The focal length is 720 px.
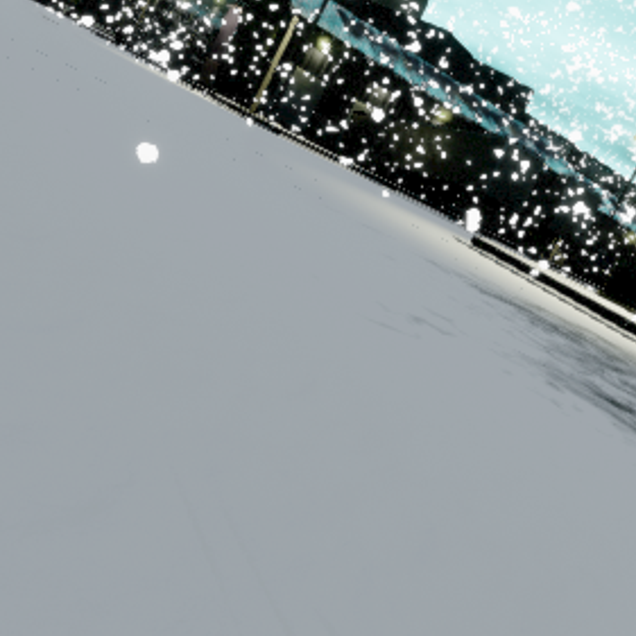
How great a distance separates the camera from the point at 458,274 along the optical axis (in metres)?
7.50

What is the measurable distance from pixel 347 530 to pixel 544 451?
1328mm

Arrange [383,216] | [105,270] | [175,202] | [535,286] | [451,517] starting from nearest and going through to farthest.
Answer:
[451,517], [105,270], [175,202], [383,216], [535,286]

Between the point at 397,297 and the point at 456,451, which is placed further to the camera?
the point at 397,297

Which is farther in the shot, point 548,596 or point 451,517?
point 451,517

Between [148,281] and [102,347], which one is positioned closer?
[102,347]

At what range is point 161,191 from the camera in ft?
12.5

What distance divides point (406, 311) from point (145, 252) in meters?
1.62

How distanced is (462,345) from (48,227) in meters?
2.12

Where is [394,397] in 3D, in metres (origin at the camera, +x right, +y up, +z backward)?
(0.25, -0.24, -2.26)

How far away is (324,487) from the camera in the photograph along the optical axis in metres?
1.47

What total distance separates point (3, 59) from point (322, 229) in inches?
127

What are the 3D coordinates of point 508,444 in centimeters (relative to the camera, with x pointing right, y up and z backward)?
(64, -41, -237)

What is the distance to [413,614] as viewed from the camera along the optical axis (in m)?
1.20

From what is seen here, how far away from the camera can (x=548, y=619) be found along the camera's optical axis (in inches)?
54.2

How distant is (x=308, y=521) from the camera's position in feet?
4.32

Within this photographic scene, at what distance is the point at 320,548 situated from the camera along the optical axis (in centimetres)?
125

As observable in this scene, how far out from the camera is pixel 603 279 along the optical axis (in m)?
45.8

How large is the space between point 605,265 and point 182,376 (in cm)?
6397

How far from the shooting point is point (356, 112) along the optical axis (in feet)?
147

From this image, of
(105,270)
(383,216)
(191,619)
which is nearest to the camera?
(191,619)

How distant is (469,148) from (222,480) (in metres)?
34.7

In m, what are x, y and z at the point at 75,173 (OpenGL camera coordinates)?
(-1.02, 0.64, -3.23)
